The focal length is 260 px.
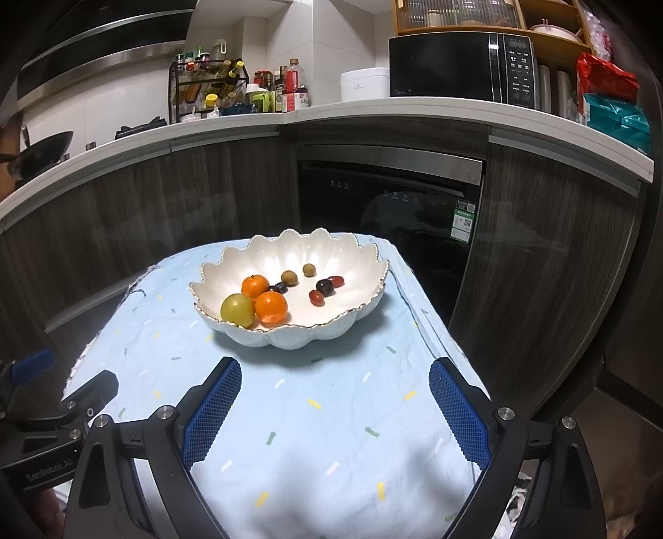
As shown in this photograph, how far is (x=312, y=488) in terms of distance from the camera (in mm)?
162

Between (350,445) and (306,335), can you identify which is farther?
(306,335)

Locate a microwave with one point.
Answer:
(464, 68)

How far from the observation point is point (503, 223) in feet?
1.324

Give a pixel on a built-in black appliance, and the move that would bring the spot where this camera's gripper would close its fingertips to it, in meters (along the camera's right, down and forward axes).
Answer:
(389, 215), offset (0.136, -0.210, 0.482)

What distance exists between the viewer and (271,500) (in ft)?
0.494

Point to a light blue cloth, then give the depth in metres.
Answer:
(315,406), 0.241 metres

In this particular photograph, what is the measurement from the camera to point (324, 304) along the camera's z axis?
381 mm

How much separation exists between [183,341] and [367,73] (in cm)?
96.6

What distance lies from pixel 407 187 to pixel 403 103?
196 mm

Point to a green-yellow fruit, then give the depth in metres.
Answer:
[237,309], 0.312 metres

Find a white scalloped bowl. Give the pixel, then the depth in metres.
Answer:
(356, 253), 0.429 metres

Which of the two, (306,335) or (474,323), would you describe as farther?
(474,323)

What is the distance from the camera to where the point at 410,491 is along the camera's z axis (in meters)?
0.151

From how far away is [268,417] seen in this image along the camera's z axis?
22.8 cm

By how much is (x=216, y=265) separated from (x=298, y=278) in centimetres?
14.6

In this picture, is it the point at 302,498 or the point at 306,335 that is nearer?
the point at 302,498

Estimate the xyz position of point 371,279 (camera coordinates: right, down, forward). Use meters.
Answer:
(0.055, -0.009, 0.376)

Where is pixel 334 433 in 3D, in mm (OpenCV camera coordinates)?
(0, 139, 212)

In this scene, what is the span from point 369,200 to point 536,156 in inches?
16.88

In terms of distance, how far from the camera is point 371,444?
19.8 cm

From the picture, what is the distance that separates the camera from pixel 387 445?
195 mm
